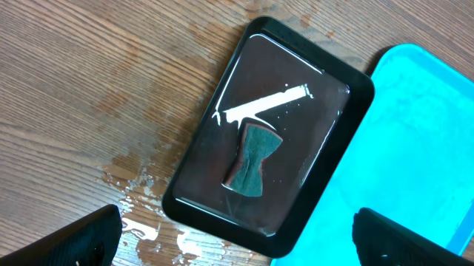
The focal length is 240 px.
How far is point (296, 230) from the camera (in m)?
0.334
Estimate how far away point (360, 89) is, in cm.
32.3
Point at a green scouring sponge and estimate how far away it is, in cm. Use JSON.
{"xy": [261, 142], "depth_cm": 30.8}
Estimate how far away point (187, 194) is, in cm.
33.1
